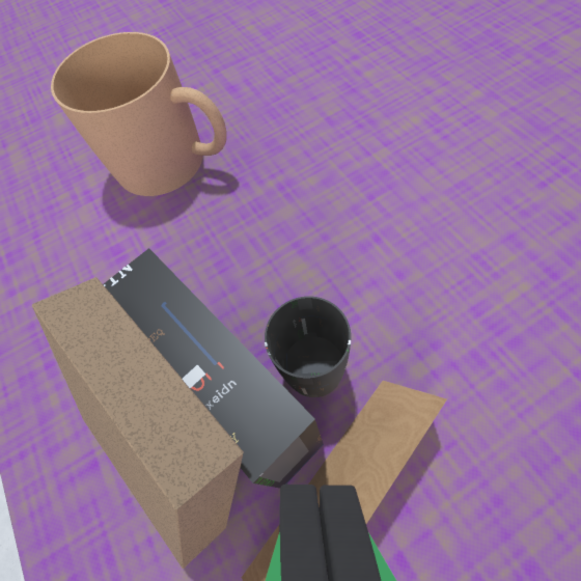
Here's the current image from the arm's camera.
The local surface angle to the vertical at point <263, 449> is 90°.
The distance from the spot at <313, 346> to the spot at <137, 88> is 272 mm.
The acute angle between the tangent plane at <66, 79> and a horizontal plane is 90°.
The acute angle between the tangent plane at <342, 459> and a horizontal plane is 52°.
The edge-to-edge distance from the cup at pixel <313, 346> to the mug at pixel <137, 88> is 163 mm.
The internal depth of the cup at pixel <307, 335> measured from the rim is 54 mm.
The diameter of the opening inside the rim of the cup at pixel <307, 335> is 44 mm.
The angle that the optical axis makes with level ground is 62°.
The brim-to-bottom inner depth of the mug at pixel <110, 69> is 83 mm.
